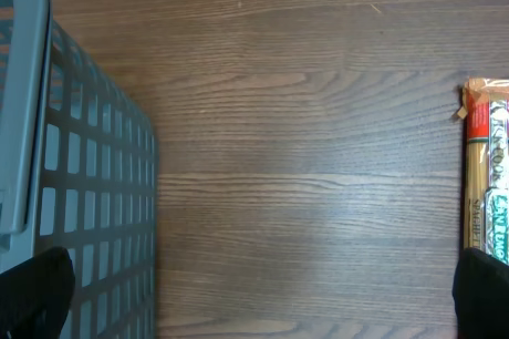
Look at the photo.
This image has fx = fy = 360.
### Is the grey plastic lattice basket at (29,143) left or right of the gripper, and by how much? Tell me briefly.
4.0 inches to the left, more or less.

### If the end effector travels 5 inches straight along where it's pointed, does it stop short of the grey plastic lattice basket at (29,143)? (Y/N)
N

